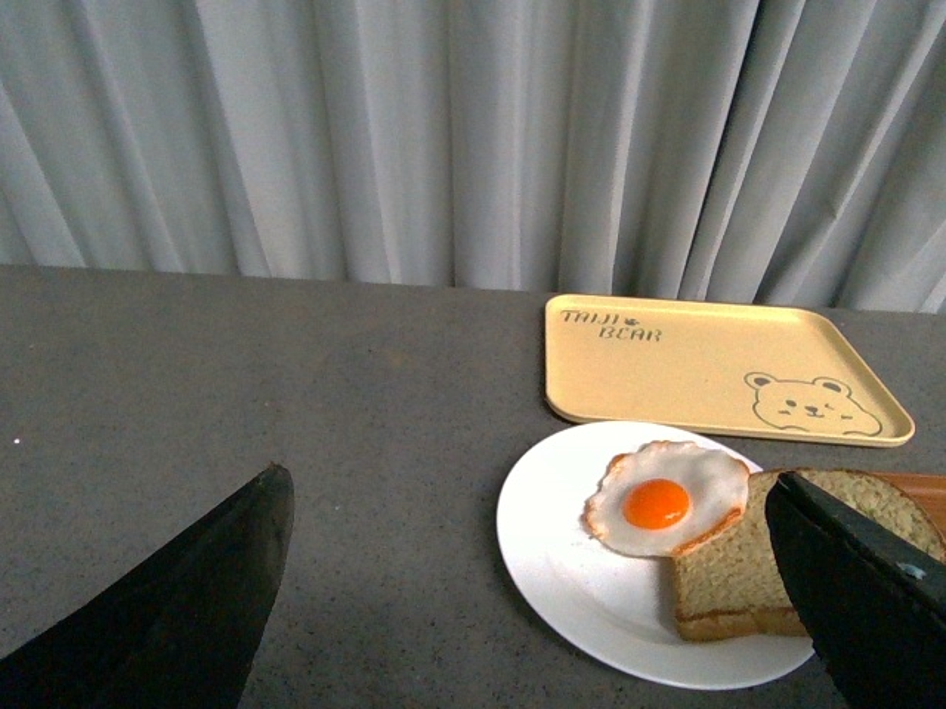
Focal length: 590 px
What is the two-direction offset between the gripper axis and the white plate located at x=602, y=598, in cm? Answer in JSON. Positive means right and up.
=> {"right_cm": 6.9, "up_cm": -22.7}
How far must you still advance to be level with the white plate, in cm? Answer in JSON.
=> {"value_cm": 15.5}
